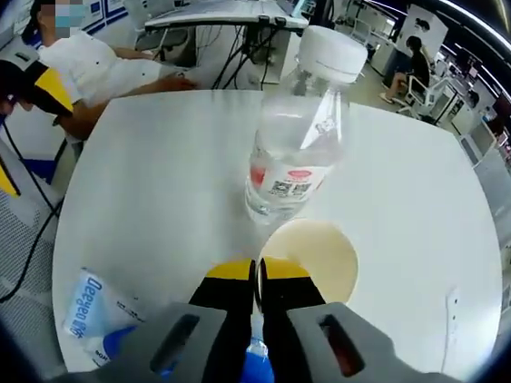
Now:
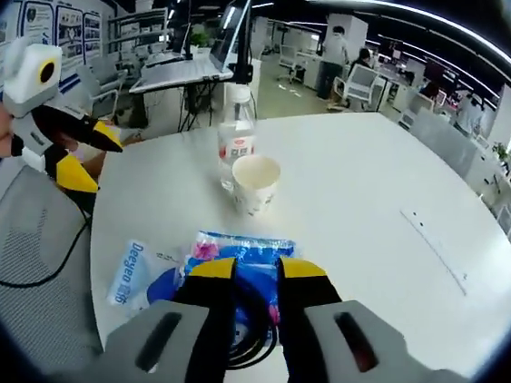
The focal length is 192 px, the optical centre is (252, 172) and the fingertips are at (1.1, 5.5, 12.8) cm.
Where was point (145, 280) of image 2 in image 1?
[103, 324]
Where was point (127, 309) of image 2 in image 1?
[83, 346]
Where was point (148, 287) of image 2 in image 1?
[105, 335]
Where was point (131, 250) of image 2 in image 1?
[86, 287]
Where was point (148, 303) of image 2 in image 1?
[103, 349]
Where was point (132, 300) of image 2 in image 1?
[88, 339]
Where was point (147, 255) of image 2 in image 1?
[106, 298]
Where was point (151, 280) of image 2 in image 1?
[108, 329]
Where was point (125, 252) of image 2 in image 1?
[79, 288]
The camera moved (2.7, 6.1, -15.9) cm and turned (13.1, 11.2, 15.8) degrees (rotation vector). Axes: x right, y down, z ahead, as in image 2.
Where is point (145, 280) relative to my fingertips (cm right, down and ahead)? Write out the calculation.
Match in image 1: (103, 324)
Lens distortion: too large to triangulate
Depth ≈ 18.7 cm
Right of the camera ≈ -13.6 cm
Down from the camera ≈ 13.9 cm
From the fingertips = (right, down, depth) − fingertips = (-13.6, 13.9, 18.7) − (1.1, 5.5, 12.8) = (-14.7, 8.4, 5.9) cm
Is that point where the fingertips would close? no
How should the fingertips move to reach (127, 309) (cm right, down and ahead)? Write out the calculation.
Match in image 1: (83, 346)
Lens distortion: too large to triangulate
Depth ≈ 14.8 cm
Right of the camera ≈ -15.1 cm
Down from the camera ≈ 16.7 cm
From the fingertips = (right, down, depth) − fingertips = (-15.1, 16.7, 14.8) − (1.1, 5.5, 12.8) = (-16.2, 11.2, 2.0) cm
Is that point where the fingertips would close? no
